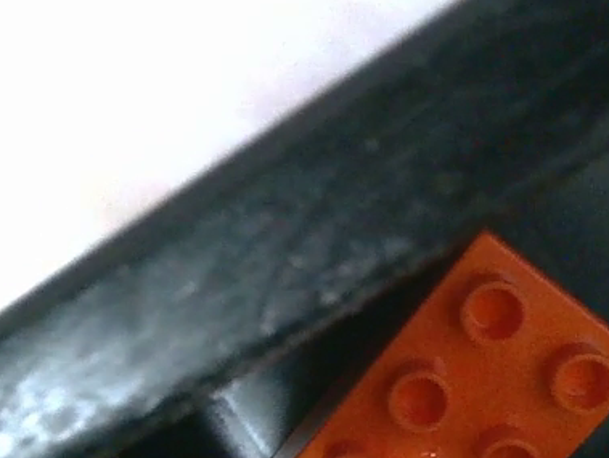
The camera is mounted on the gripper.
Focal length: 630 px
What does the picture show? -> It shows a close-up of an orange-red toy brick with round studs beside a dark, scuffed edge.
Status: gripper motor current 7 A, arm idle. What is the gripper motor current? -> The gripper motor current is 7 A.
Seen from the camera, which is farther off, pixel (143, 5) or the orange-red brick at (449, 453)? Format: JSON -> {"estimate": "pixel (143, 5)"}
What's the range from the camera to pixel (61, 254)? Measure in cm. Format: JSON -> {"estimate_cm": 11.9}
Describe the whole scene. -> A dark, scuffed band, blurry in places, runs diagonally across the view, with a bright white area at the upper left. An orange-red studded toy brick sits at the lower right, partly cut off by the frame, with dark surfaces around it.
